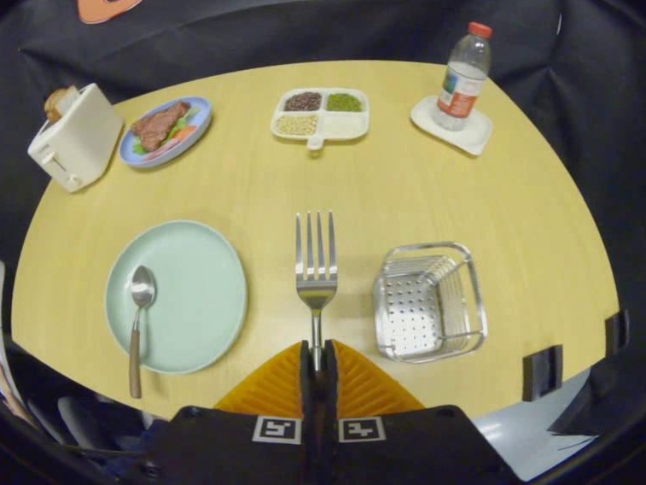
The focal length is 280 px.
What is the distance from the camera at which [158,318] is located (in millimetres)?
276

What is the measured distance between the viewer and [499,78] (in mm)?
593

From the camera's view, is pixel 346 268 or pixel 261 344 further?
pixel 346 268

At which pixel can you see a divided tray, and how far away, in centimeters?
(321, 115), 40.4 centimeters

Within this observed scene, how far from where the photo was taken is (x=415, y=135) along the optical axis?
399 mm

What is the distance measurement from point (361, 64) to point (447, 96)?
32.9 cm

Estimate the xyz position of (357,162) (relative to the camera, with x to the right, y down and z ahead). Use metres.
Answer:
(0.050, -0.130, 0.376)

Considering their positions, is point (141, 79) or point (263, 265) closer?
point (263, 265)

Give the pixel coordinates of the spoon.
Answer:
[142, 286]

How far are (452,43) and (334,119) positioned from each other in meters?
0.60

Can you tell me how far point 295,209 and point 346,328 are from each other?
0.17 m

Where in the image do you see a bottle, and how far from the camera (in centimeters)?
(462,78), 28.9 centimeters

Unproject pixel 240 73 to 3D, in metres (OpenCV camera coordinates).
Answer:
(-0.217, -0.496, 0.554)

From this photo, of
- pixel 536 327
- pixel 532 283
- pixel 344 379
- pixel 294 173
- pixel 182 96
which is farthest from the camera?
pixel 182 96

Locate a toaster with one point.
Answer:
[72,141]

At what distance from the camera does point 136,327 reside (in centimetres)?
24.6

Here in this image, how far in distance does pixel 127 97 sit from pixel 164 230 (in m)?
0.77

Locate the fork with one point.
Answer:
(317,271)

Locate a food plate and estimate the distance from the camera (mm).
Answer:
(164, 131), 412 mm

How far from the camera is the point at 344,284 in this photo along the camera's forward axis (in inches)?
11.48

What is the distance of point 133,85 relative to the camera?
57.4 cm

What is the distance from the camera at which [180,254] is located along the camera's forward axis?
311 mm

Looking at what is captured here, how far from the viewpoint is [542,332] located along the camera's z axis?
236 millimetres
